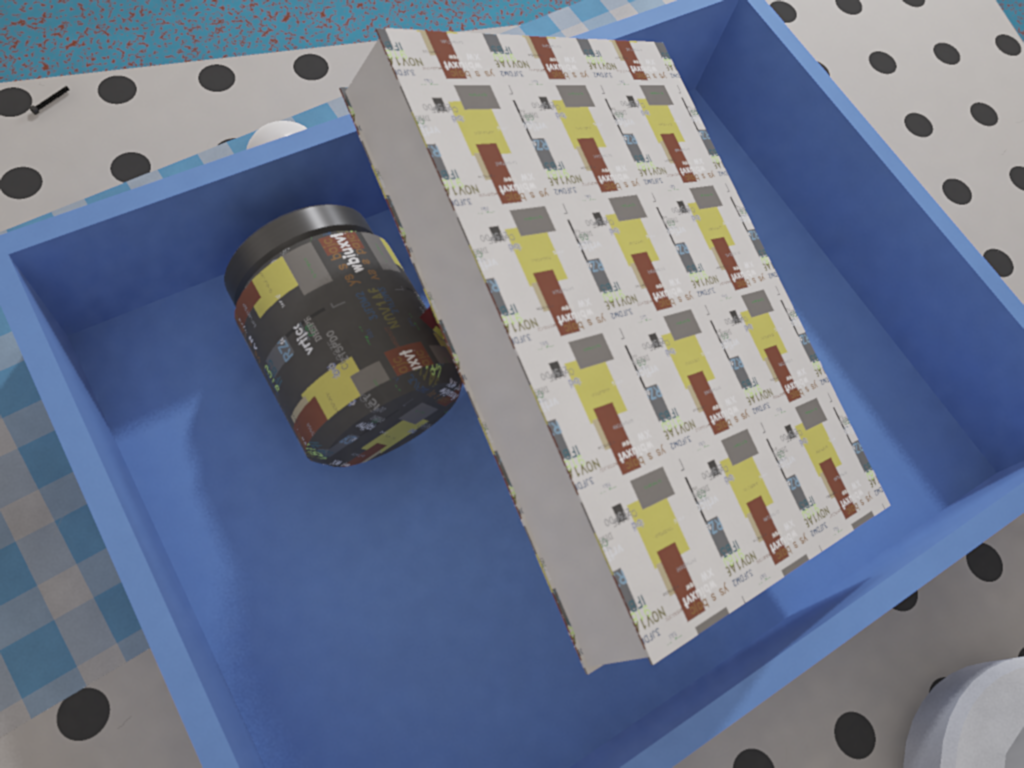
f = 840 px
How far does the book extend at its longest? Measure in inches.
I make the book about 9.0 inches.
Please tell me the depth of the jar as seen from the camera. Measure in inches.
Estimated at 13.2 inches.
